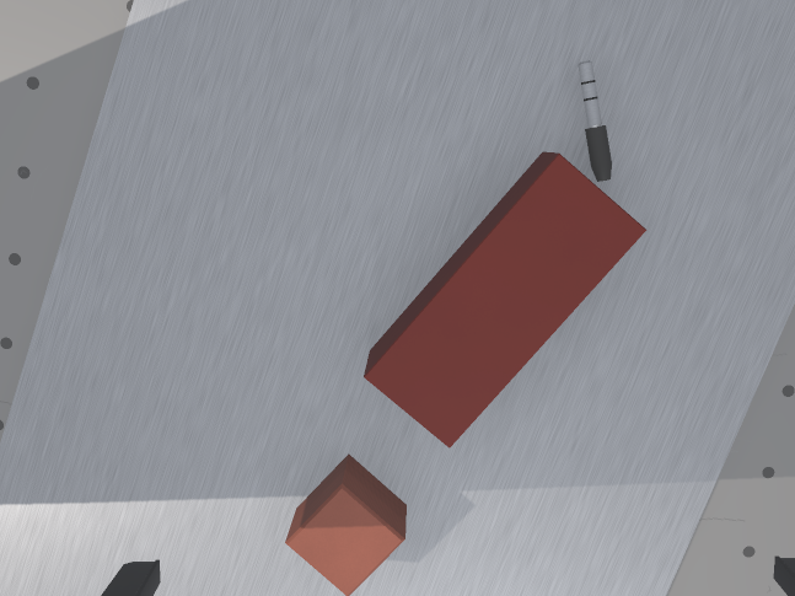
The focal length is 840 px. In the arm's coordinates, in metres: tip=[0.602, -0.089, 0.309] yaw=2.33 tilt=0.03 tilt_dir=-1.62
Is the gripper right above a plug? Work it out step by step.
Plug: at (595, 125)
Where the gripper would land: (438, 309)
Error right in the picture ≈ 0.073 m
Error up in the picture ≈ 0.077 m
Picture right, in the arm's axes = (cos(yaw), sin(yaw)) = (cos(2.33), sin(2.33)) = (-0.688, 0.725)
Picture up, in the arm's axes = (-sin(yaw), cos(yaw)) = (-0.725, -0.688)
Move = error right * picture right + error up * picture up = 0.073 * (-0.688, 0.725) + 0.077 * (-0.725, -0.688) = (-0.106, 0.000) m
Goal = tip + move = (0.602, -0.089) + (-0.106, 0.000) = (0.496, -0.089) m
Distance to move = sqrt((-0.106)^2 + 0.000^2) = 0.106 m
Lined up (within 0.02 m)? 0.106 >= 0.02, so no
